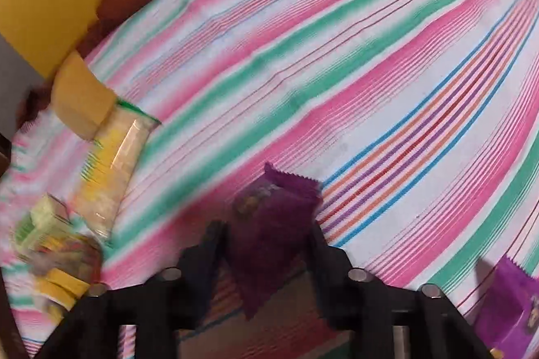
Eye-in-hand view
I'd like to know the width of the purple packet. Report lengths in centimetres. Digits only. 3
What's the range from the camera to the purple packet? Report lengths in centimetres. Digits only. 10
